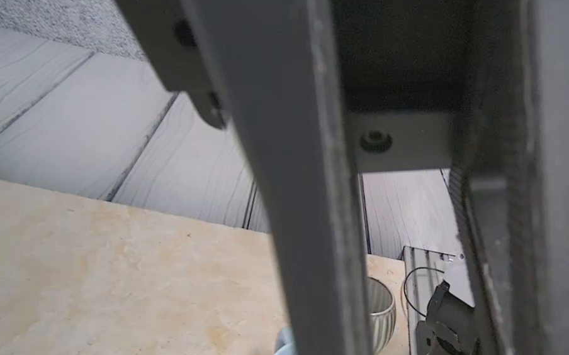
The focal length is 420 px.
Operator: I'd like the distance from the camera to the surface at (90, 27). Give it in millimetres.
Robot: 773 millimetres
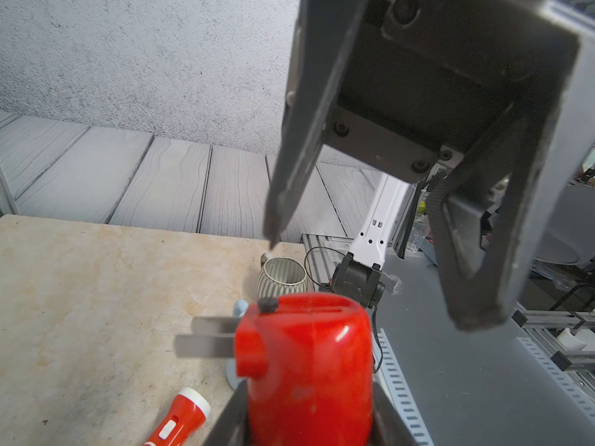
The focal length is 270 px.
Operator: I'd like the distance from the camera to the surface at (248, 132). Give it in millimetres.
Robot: 647 millimetres
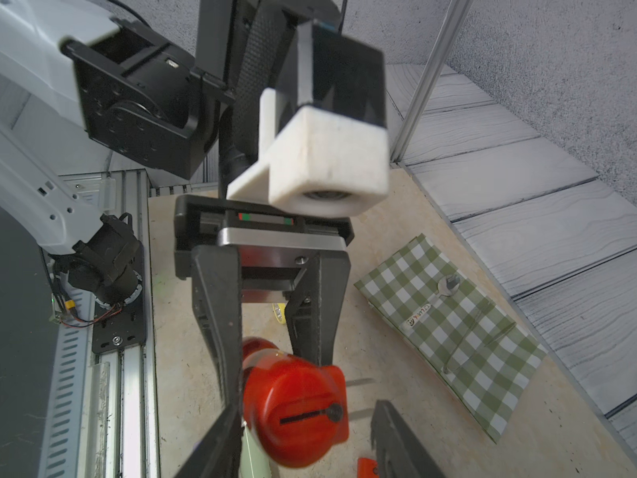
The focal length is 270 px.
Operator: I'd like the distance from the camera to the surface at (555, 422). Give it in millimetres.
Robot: 446 millimetres
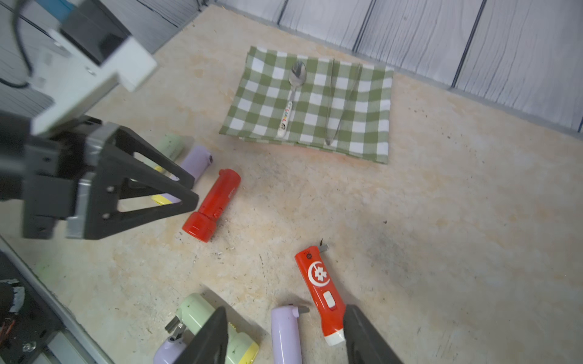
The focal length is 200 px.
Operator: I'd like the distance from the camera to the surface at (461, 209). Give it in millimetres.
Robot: 332 millimetres
